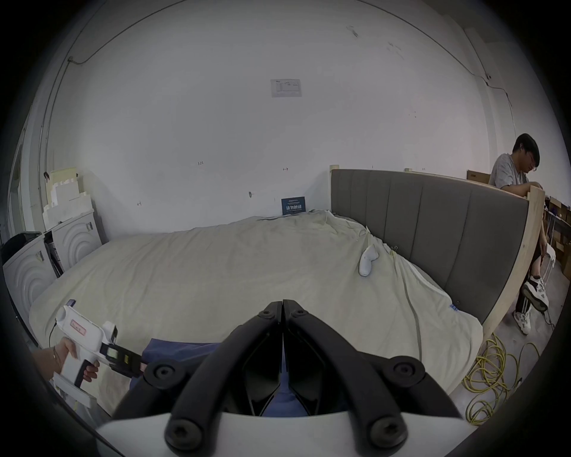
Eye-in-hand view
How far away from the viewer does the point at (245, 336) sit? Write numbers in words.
seven centimetres
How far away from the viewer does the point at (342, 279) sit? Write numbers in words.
forty-seven centimetres
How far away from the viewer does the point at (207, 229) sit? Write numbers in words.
one hundred six centimetres
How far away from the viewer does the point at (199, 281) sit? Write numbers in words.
fifty-two centimetres
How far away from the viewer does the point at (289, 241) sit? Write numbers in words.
seventy-five centimetres
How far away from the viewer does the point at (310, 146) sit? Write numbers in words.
one hundred fourteen centimetres
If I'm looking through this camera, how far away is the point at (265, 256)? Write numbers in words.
sixty-five centimetres
